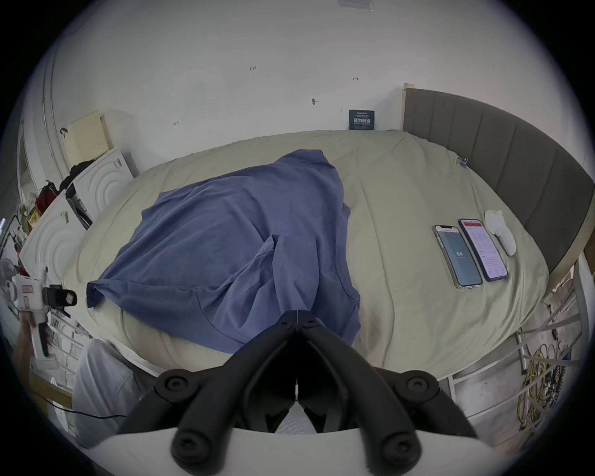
the point at (439, 217) distance from viewpoint (centimetres):
31
depth of the point at (319, 85) (centimetres):
80
depth reading for the point at (294, 83) (centimetres):
79
